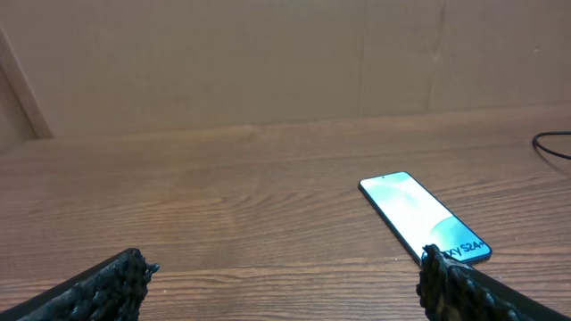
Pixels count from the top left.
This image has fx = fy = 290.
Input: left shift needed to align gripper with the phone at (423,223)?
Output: No.
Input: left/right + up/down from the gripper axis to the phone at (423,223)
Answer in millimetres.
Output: 154 millimetres to the right; 133 millimetres down.
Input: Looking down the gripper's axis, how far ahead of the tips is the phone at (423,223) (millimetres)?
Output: 189 millimetres.
